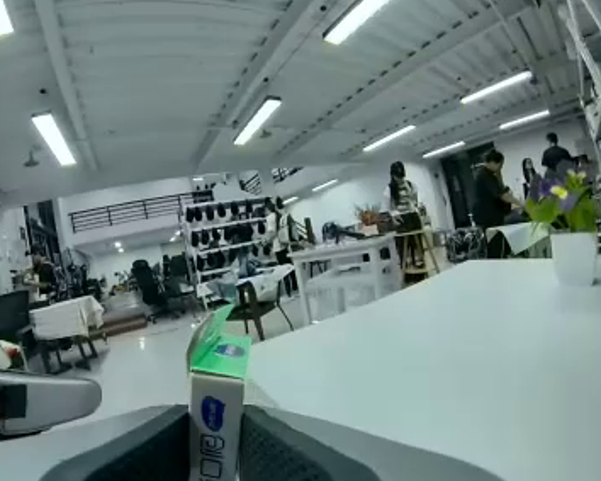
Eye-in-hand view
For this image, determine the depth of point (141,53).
Maybe 189.3 centimetres.
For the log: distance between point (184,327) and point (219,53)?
About 330.7 centimetres, straight-line.
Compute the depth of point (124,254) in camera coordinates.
I'd estimate 380.8 centimetres.
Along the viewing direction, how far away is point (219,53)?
Around 234.9 centimetres.
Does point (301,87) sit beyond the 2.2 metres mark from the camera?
yes
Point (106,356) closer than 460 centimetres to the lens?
yes
